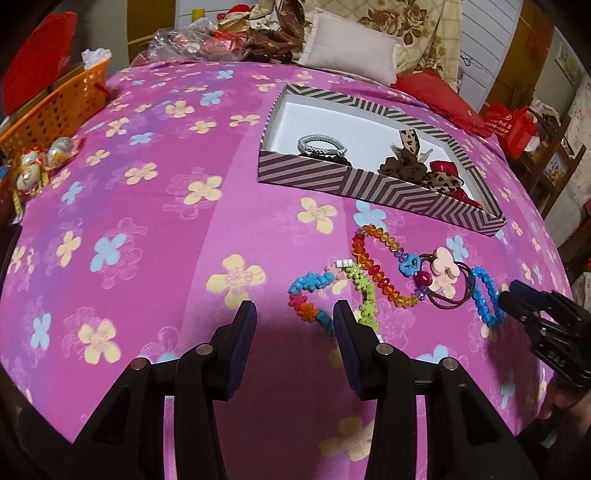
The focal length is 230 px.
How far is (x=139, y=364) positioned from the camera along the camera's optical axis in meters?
0.06

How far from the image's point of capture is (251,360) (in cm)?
12.6

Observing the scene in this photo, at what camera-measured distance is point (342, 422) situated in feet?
0.36

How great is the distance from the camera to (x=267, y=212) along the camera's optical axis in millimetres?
191

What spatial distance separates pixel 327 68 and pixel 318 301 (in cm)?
89.4

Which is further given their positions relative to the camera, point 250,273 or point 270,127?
point 270,127

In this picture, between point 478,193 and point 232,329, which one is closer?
point 232,329

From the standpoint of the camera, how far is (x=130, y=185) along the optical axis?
187 mm

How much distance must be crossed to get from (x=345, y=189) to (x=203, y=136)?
18.9cm

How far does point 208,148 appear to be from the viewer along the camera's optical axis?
0.23m

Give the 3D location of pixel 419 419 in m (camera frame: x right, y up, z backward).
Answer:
(0.091, -0.126, -0.112)

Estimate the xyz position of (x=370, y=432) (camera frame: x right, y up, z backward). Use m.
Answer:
(0.049, -0.121, -0.107)

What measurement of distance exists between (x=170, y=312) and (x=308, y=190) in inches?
6.33

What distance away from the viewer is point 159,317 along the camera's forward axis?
12.9 centimetres

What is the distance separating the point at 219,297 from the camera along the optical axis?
0.14 meters

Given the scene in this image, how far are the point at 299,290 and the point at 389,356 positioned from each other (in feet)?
0.29

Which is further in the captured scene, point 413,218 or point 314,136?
point 314,136

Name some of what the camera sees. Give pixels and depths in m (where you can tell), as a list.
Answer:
- colourful bracelets [354, 284]
- pink bedcover [147, 229]: 0.163 m
